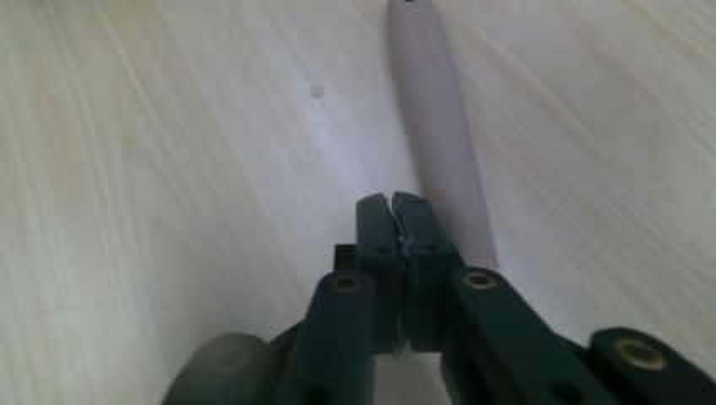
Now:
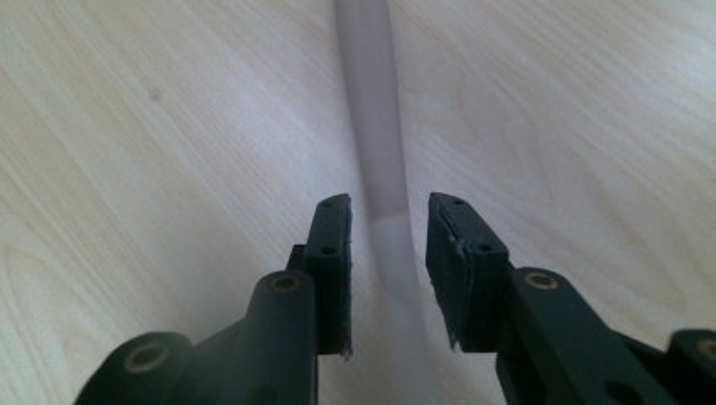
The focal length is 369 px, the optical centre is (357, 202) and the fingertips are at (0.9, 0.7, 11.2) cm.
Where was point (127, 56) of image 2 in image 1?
[293, 50]
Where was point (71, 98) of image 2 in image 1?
[234, 83]
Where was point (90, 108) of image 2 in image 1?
[250, 95]
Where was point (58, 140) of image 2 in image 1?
[216, 122]
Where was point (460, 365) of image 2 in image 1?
out of view
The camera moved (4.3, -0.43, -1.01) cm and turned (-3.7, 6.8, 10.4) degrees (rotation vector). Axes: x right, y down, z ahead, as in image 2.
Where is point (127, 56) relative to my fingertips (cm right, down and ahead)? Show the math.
Match in image 1: (293, 50)
Lens distortion: small
Corrected for the turn = (293, 50) rotated by (3.7, -6.8, -10.4) degrees = (214, 35)
Shift in x = 214 - 127 = 87 px
Pixels from centre = 214 - 357 = -143 px
Depth = (focal length × move right - pixels from centre × move ahead) / shift = (369 × 4.3 - (-143) × (-1.01)) / 87 = (1586.7 - 144.43) / 87 = 1442.27 / 87 = 16.6 cm
Right of the camera = (x - centre x) × depth / focal length = (127 - 357) × 16.6 / 369 = -10.3 cm
Down from the camera = (y - centre y) × depth / focal length = (56 - 202) × 16.6 / 369 = -6.6 cm
Offset = (right, down, depth) - fingertips = (-10.3, -6.6, 16.6) - (0.9, 0.7, 11.2) = (-11.2, -7.3, 5.4) cm
If I closed now, would that point be between the fingertips? no
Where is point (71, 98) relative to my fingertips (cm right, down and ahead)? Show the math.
Match in image 1: (234, 83)
Lens distortion: small
Corrected for the turn = (234, 83) rotated by (3.7, -6.8, -10.4) degrees = (156, 80)
Shift in x = 156 - 71 = 85 px
Pixels from centre = 156 - 357 = -201 px
Depth = (focal length × move right - pixels from centre × move ahead) / shift = (369 × 4.3 - (-201) × (-1.01)) / 85 = (1586.7 - 203.01) / 85 = 1383.69 / 85 = 16.3 cm
Right of the camera ≈ -12.8 cm
Down from the camera ≈ -4.7 cm
Offset = (right, down, depth) - fingertips = (-12.8, -4.7, 16.3) - (0.9, 0.7, 11.2) = (-13.7, -5.4, 5.1) cm
If I closed now, would that point be between the fingertips? no
